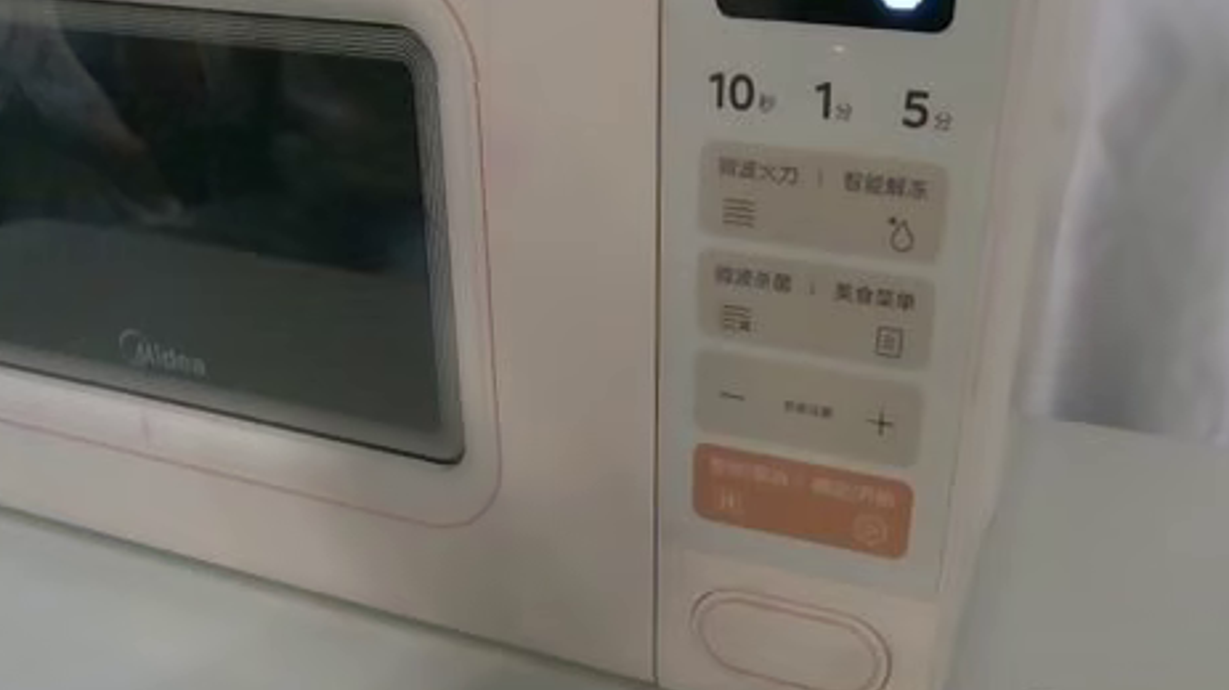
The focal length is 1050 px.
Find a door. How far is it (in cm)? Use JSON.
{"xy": [542, 144], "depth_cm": 25.8}
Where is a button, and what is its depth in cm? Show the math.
Position in the image: (795, 638)
Opposite edges: (690, 618), (888, 669)
Size in the image = sqrt((888 - 690)**2 + (669 - 618)**2) = 204 px
Physical size ~ 5.7 cm
Distance from the camera = focal length * physical size / size in the image = 1050 * 5.7 / 204 = 29.3 cm
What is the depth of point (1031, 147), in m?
0.257
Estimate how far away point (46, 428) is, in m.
0.360
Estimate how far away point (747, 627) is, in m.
0.293
